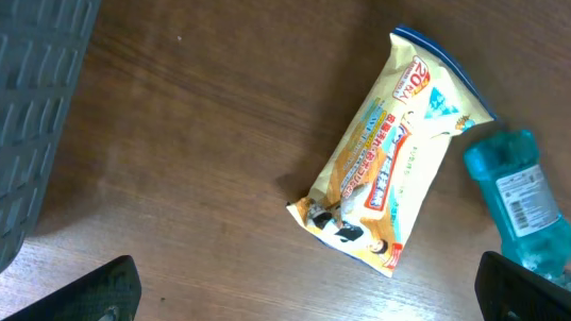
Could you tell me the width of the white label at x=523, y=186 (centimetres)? 4.6 centimetres.
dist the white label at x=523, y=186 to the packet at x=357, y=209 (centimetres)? 16.8 centimetres.
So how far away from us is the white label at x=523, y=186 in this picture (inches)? 12.9 inches.
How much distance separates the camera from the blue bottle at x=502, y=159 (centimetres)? 33.9 centimetres.
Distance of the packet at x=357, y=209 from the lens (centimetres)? 29.5 centimetres.
